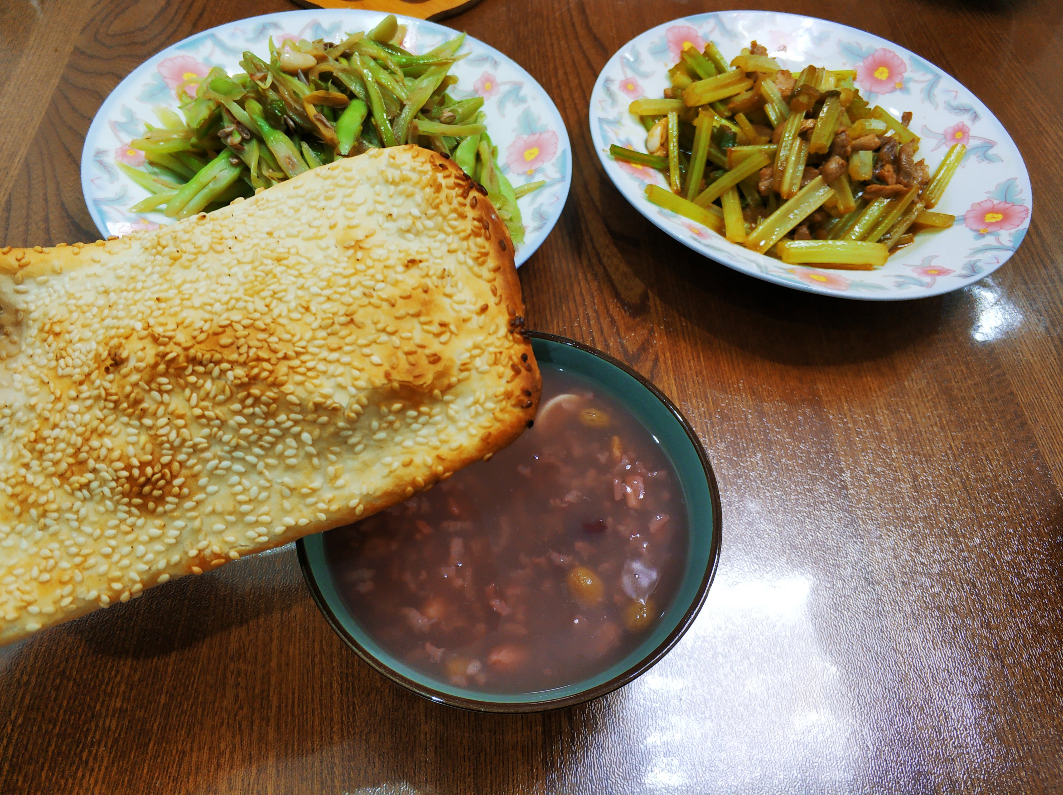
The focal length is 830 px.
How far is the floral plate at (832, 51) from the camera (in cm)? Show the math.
Endpoints: (596, 84), (1028, 226)
Actual span ≈ 23.2 cm
Span in pixels = √((1028 - 596)² + (226 - 84)²) = 455 px
Depth = focal length · actual span / span in pixels = 830 · 23.2 / 455 = 42.3 cm
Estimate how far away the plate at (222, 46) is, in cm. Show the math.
Endpoints: (90, 125), (572, 159)
Actual span ≈ 22.8 cm
Span in pixels = √((572 - 90)² + (159 - 125)²) = 483 px
Depth = focal length · actual span / span in pixels = 830 · 22.8 / 483 = 39.2 cm
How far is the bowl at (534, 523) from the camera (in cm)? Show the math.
Endpoints: (374, 668), (673, 403)
Actual span ≈ 13.2 cm
Span in pixels = √((673 - 374)² + (668 - 403)²) = 400 px
Depth = focal length · actual span / span in pixels = 830 · 13.2 / 400 = 27.4 cm
